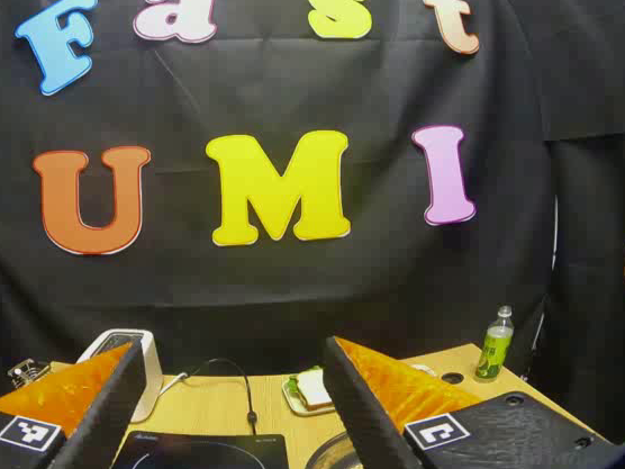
How much distance lies between the point at (236, 63) and the point at (164, 327), point to point? (Unit: metres)
around 0.779 m
What is the true 3D distance from the point at (392, 286) to the point at (68, 353)? (Unit: metres)
around 0.884 m
Who's closer to the camera, the point at (220, 445) or the point at (284, 373)?
the point at (220, 445)
Tell which is farther away: the point at (392, 286) or the point at (320, 421).
the point at (392, 286)
Any idea how far the point at (320, 421) is from the point at (284, 373)? (Unit: metres)
around 0.285 m
At what distance from the camera does the point at (68, 353) appear? (Unit: metres)
around 0.749 m
How far into the scene is the point at (164, 327), counting from the camera? (Unit: metres)
around 0.809 m
